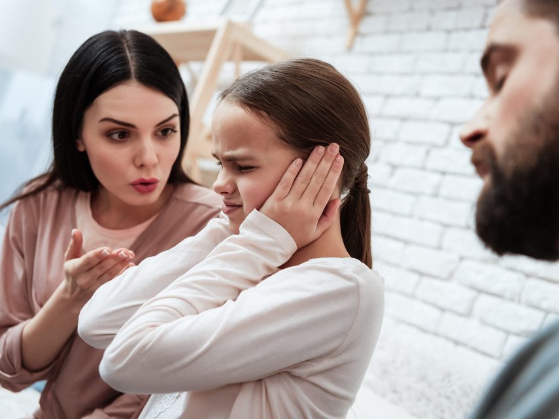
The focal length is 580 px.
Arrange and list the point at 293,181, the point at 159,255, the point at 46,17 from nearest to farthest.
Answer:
1. the point at 293,181
2. the point at 159,255
3. the point at 46,17

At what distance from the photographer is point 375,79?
2.02 m

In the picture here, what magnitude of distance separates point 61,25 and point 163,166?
2356 millimetres

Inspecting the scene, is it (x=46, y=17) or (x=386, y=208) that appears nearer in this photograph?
(x=386, y=208)

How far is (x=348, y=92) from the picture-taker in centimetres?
88

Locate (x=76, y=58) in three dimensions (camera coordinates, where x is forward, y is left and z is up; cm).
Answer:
(126, 44, 33)

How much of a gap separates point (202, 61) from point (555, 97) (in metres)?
2.30

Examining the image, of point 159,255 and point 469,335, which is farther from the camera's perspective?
point 469,335

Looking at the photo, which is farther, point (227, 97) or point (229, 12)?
point (229, 12)

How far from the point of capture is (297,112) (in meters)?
0.83

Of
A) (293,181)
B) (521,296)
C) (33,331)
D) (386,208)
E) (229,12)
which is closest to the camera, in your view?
(293,181)

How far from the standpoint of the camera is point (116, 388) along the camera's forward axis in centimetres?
78

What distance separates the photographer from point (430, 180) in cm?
178

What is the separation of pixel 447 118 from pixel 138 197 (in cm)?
102

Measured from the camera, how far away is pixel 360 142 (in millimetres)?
888

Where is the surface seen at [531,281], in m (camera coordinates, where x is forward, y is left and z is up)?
(1.51, -0.67, -0.19)

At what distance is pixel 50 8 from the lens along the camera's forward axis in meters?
2.41

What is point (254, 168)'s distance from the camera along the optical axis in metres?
0.83

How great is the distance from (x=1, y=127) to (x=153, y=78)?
7.35 feet

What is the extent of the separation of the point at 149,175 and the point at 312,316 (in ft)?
1.98

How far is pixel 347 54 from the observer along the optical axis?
7.03 ft

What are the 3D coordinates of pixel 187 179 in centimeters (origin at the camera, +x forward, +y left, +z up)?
(139, 22, 7)

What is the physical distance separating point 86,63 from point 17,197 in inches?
14.3
